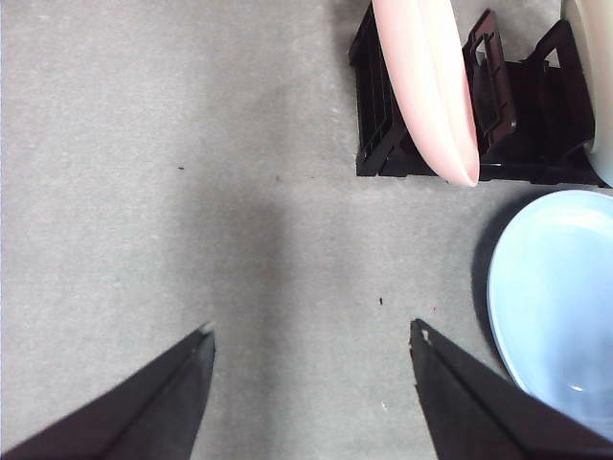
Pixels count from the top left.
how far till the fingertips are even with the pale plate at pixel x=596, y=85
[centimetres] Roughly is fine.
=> 20
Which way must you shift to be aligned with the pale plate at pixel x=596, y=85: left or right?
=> right
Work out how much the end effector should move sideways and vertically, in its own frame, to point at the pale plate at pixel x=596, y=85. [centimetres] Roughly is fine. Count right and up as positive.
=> (18, 6)
